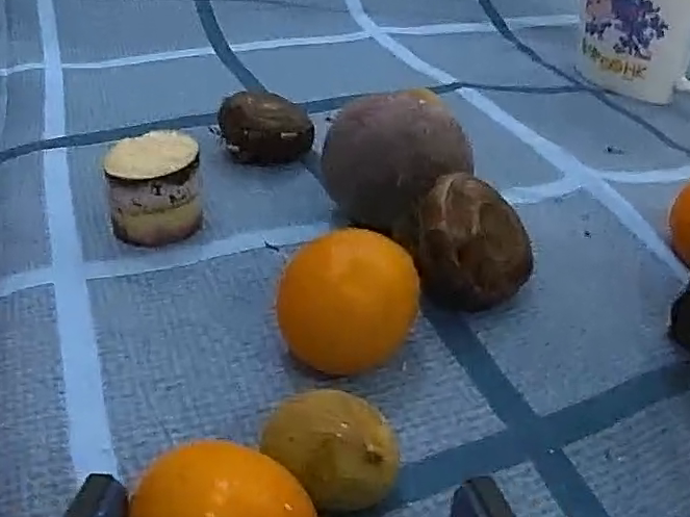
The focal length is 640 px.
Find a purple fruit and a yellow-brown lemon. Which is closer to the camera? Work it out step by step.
Purple fruit: at (397, 162), depth ~ 18.9 cm
Yellow-brown lemon: at (331, 451), depth ~ 12.4 cm
Depths: 12.4 < 18.9
Answer: yellow-brown lemon
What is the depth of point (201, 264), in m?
0.204
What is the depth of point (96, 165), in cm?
25.3
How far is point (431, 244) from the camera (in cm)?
17.5
